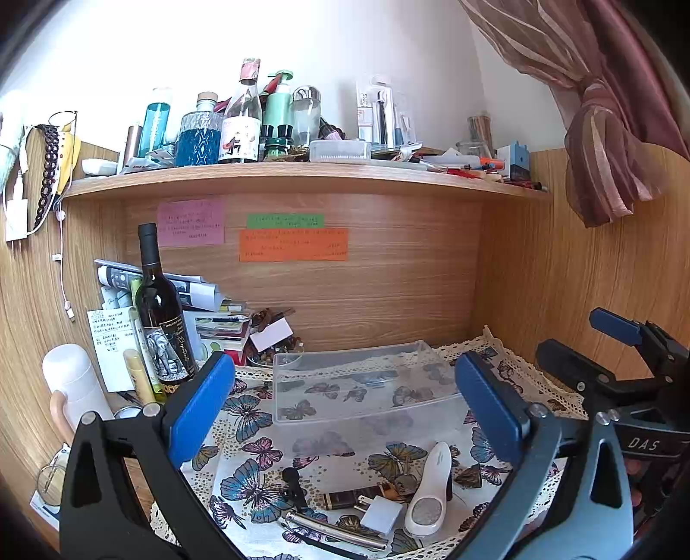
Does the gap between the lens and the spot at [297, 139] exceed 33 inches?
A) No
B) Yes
A)
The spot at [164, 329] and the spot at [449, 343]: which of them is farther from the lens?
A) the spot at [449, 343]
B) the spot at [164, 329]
A)
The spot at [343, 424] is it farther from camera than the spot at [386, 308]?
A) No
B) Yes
A)
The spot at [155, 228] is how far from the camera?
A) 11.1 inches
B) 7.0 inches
A)
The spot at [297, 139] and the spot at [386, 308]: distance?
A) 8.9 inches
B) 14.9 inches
B)
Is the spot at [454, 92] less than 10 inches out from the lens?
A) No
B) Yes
A)
